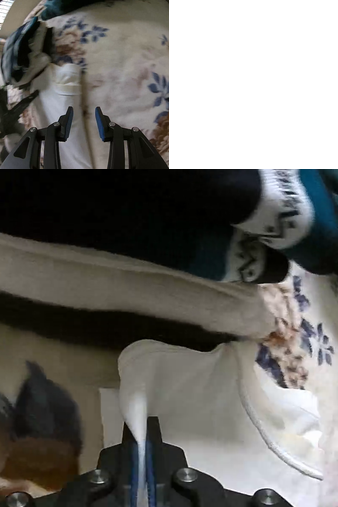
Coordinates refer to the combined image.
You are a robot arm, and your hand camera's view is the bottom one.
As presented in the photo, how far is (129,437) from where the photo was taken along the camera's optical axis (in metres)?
0.09

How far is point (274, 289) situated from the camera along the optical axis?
184 mm

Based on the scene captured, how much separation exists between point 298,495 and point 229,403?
9.3 cm

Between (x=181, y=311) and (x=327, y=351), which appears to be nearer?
(x=181, y=311)

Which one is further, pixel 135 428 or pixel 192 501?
pixel 135 428

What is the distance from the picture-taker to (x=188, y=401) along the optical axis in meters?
0.12

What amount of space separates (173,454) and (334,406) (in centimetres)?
16.8

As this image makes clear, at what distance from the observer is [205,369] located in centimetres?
12.5

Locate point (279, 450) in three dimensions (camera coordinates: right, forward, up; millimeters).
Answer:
(67, 134, -64)

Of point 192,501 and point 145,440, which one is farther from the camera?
point 145,440

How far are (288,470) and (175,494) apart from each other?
0.341 ft

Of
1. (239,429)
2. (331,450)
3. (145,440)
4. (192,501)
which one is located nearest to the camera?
(192,501)

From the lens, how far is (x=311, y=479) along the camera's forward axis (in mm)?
145

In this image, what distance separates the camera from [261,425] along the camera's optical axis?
0.428ft

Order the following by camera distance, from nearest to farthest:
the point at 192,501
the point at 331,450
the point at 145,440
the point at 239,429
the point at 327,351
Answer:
the point at 192,501 → the point at 145,440 → the point at 239,429 → the point at 331,450 → the point at 327,351

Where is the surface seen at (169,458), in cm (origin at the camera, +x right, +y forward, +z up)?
(0.1, 8.4, -4.2)

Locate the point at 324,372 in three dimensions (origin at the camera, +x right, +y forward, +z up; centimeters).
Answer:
(13.1, 18.9, -2.6)

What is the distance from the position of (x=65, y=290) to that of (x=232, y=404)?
0.10 m

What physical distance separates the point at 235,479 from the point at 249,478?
0.01 meters

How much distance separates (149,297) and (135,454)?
2.43 inches

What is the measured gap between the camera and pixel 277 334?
0.561 feet

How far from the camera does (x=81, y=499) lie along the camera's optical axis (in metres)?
0.06

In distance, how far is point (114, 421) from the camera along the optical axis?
0.332ft
